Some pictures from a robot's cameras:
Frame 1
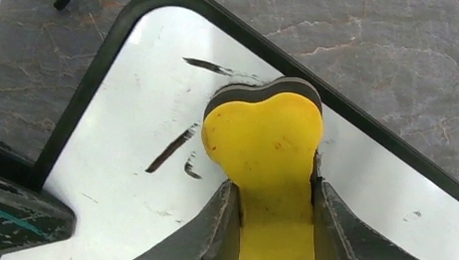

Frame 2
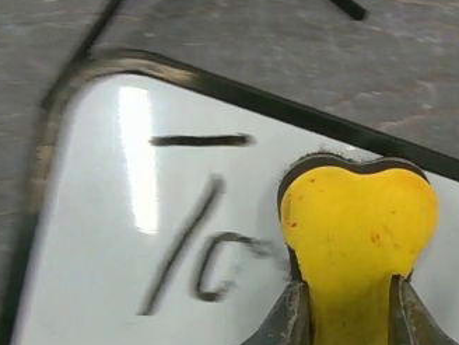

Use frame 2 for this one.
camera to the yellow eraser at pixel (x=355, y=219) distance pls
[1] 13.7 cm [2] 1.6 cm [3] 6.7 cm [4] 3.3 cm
1
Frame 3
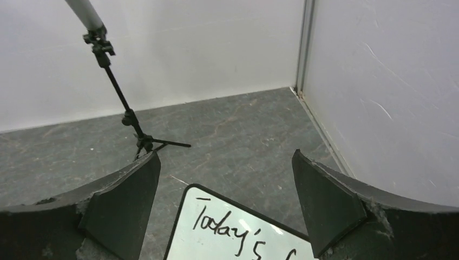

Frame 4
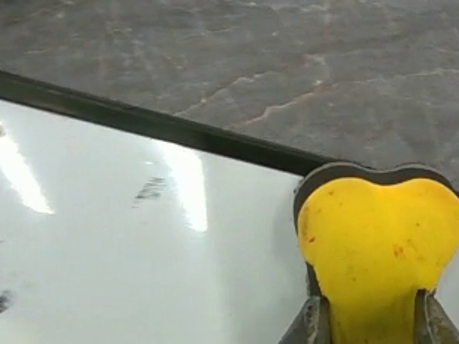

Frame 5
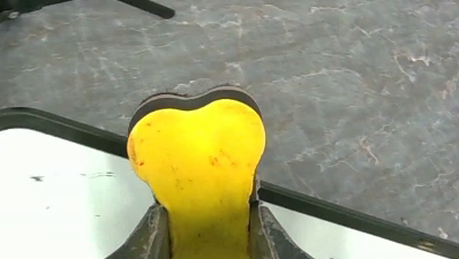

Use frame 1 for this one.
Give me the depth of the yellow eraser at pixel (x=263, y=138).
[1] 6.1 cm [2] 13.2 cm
2
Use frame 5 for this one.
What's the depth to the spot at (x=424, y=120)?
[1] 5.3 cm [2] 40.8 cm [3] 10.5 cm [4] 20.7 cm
2
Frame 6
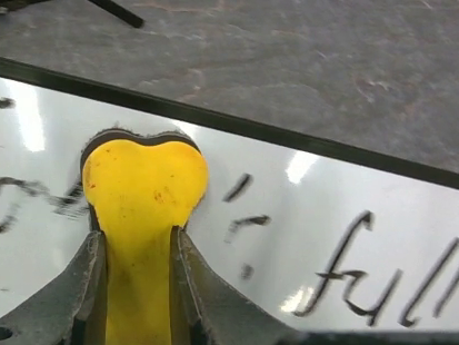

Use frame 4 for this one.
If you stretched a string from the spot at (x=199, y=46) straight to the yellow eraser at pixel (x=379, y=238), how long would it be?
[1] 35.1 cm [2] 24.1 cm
2
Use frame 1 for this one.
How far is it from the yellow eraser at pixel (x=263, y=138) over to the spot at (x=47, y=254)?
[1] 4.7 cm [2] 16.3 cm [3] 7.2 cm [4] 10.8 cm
4
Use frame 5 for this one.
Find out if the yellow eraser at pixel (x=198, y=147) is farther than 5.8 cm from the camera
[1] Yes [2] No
1
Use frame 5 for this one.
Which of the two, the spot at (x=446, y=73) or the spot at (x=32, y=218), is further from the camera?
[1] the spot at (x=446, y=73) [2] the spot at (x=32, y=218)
1
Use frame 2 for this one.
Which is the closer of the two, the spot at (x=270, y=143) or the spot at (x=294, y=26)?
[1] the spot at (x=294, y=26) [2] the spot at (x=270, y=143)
2
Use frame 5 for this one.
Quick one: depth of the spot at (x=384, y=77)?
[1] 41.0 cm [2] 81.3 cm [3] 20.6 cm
1
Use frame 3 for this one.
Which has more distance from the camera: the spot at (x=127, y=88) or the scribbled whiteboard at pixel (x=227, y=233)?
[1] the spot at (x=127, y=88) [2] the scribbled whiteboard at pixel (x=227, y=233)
1
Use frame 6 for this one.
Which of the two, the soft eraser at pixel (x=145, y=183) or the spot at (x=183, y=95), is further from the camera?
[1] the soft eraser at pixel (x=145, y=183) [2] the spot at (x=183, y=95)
2
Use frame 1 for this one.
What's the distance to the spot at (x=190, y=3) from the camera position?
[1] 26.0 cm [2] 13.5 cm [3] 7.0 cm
2
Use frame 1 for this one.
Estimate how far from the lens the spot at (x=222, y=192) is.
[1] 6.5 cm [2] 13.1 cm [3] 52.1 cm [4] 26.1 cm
2
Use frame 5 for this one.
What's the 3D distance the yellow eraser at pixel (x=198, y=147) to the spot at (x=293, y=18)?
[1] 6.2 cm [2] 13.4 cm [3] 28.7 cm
3
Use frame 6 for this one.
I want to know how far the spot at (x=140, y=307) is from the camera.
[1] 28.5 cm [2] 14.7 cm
2
